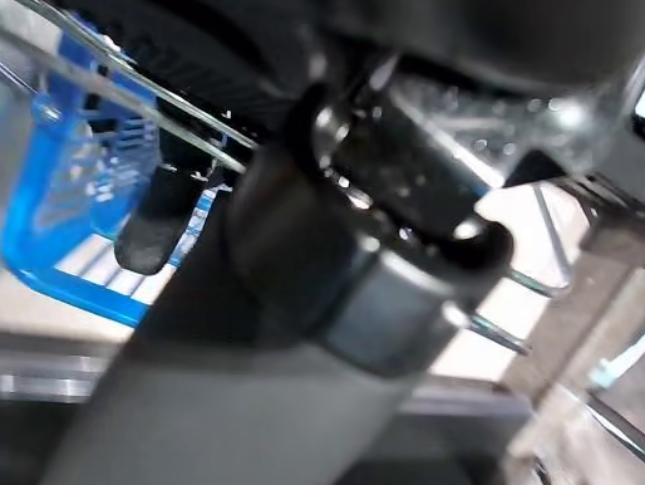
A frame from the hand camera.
front-most of pixel column 444, row 368, pixel column 408, row 416: Pixel column 408, row 416
pixel column 55, row 430 camera depth: 49.8 cm
less depth (pixel column 463, row 348 vs pixel column 10, row 383): Pixel column 10, row 383
pixel column 30, row 473 distance to camera: 50.6 cm
